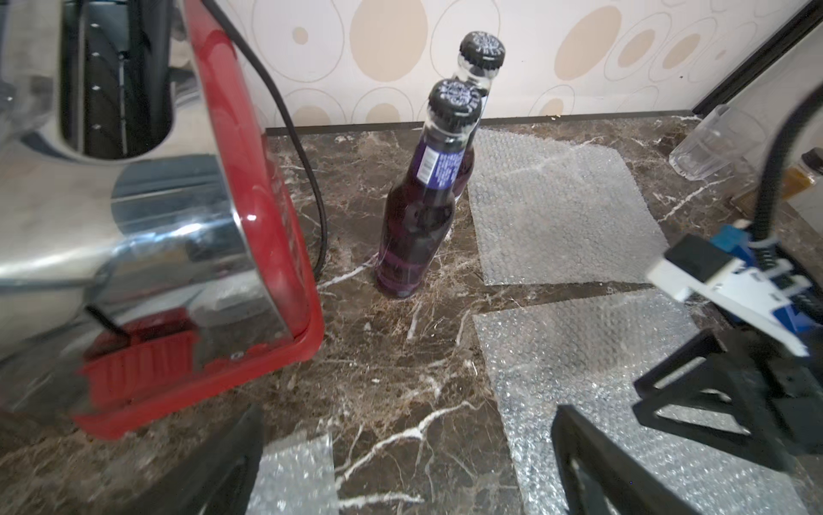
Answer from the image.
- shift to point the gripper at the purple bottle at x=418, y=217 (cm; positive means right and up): (+1, +2)
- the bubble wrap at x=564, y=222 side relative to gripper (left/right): right
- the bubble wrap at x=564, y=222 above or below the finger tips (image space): above
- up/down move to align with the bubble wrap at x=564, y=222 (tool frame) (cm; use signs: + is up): -6
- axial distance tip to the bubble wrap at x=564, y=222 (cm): 33
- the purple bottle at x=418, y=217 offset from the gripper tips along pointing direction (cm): 13
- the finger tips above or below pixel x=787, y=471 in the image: above
